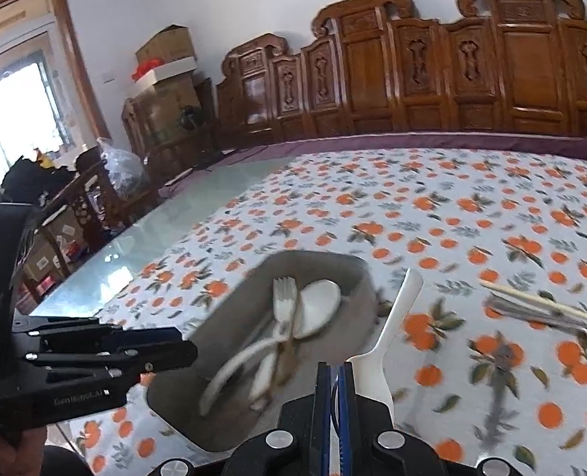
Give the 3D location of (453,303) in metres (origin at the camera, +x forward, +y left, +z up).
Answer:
(0.283, -0.149, -0.059)

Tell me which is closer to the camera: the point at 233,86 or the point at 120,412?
the point at 120,412

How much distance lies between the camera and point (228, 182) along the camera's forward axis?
91.8cm

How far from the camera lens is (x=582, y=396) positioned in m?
0.152

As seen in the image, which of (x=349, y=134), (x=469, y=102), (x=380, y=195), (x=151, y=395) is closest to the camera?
(x=151, y=395)

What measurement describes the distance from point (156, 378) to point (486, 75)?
4.518ft

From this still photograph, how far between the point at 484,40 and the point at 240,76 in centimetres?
136.5

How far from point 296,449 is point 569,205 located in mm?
495

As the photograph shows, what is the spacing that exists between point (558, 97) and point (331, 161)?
0.924m

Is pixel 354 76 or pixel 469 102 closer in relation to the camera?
pixel 469 102

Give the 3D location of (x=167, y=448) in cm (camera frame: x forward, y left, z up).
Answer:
(23.7, 11.8, -17.7)

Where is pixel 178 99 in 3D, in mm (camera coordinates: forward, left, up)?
(1949, 751, 913)

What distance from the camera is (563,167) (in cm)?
46.1

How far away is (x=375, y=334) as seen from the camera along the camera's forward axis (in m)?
0.283

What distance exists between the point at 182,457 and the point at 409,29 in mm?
1537

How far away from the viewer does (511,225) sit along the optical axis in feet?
1.182

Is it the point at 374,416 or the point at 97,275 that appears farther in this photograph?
the point at 97,275

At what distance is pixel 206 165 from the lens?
1.829 meters

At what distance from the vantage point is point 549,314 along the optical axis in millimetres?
226

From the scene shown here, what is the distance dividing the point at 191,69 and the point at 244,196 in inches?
66.99

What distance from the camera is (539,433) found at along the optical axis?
14.8 cm

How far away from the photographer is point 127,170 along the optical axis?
1848 millimetres

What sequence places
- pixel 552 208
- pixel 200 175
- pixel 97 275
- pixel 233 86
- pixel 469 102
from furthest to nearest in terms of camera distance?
pixel 233 86 → pixel 200 175 → pixel 469 102 → pixel 97 275 → pixel 552 208
